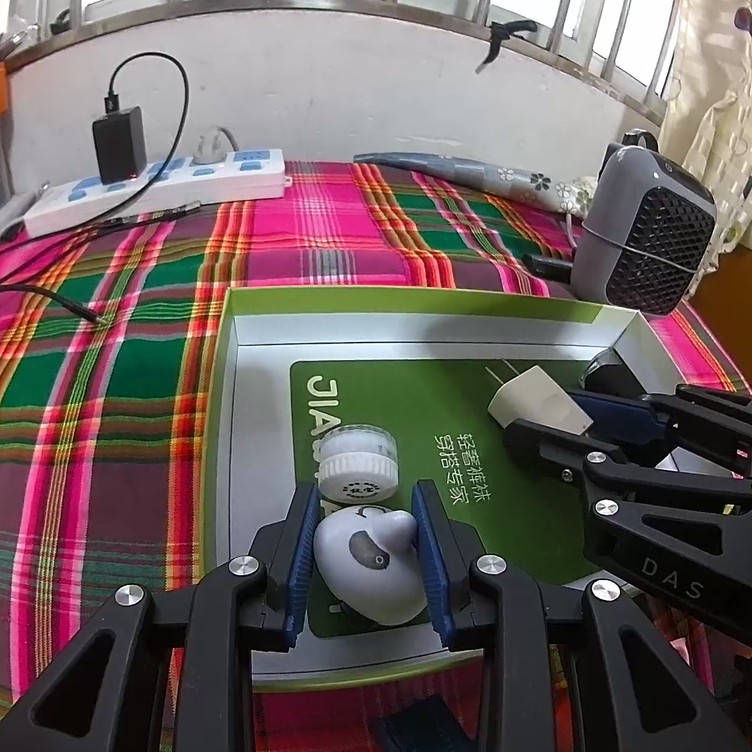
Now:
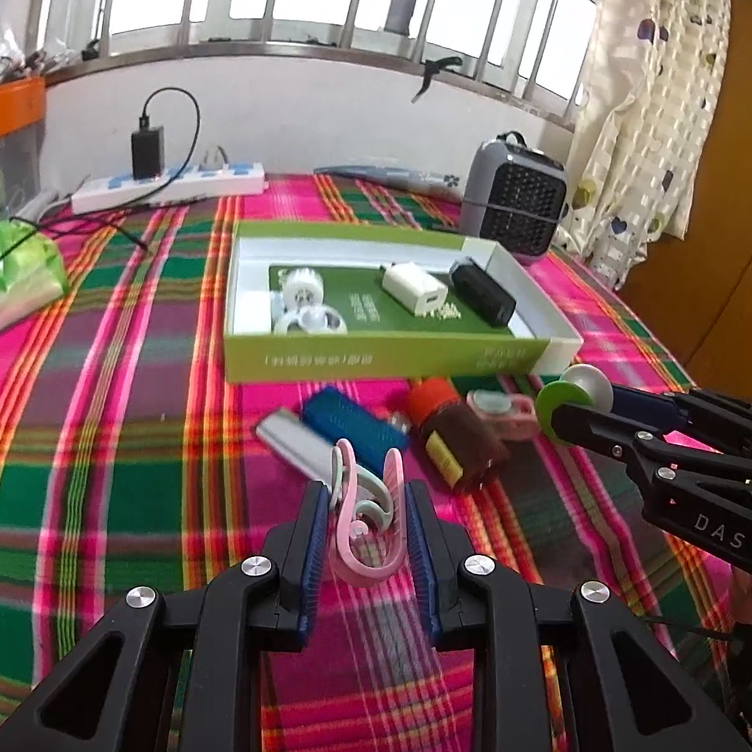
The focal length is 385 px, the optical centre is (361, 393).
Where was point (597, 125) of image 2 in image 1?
[691, 121]
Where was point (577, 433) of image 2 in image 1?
moved
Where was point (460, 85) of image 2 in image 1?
[533, 55]
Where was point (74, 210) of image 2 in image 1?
[29, 232]
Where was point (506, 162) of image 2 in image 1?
[654, 185]
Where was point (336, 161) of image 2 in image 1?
[383, 145]
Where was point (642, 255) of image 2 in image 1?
[714, 265]
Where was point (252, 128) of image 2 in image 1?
[271, 102]
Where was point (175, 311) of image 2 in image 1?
[127, 481]
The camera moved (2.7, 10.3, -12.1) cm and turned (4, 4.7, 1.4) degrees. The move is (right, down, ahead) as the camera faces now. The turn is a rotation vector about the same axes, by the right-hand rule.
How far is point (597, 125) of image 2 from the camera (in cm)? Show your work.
Same point in image 1: (691, 121)
Lens distortion: too large to triangulate
Estimated depth ~ 51.3 cm
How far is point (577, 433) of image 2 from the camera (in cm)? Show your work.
Same point in image 1: it moved, so can't triangulate
Estimated depth ~ 15.1 cm
